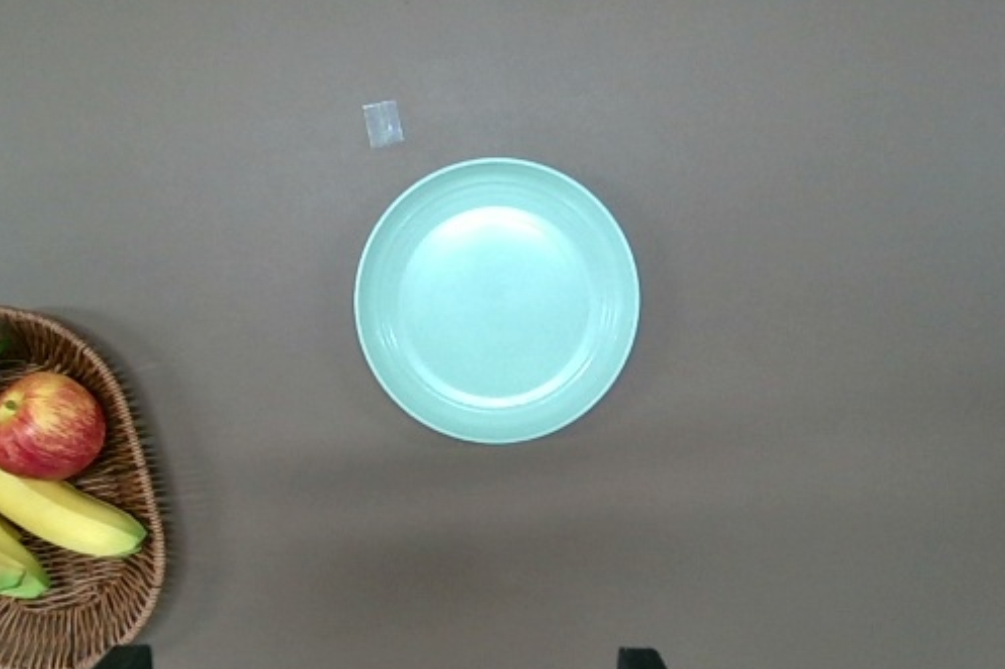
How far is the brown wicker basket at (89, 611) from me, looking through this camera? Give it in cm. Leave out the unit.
60
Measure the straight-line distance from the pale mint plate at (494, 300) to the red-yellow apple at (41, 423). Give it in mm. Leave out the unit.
322
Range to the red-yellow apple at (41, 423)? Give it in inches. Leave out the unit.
21
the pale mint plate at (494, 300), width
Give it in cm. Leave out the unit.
20
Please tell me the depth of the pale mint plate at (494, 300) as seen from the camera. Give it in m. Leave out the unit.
0.56
